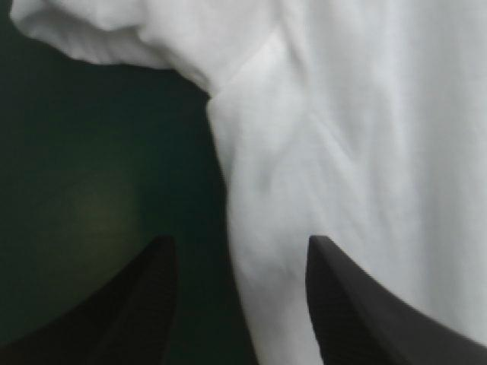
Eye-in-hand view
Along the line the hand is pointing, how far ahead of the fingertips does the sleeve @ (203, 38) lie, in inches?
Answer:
1.4
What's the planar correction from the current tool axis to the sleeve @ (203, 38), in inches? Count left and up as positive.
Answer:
[0.5, 2.6]
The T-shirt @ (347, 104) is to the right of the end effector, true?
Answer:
yes
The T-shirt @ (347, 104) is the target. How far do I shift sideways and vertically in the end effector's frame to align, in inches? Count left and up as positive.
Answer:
[-1.4, 1.8]
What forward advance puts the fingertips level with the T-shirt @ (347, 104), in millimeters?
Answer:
29
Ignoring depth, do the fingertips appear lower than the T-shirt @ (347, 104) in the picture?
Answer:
yes
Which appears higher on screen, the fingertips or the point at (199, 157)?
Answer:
the point at (199, 157)
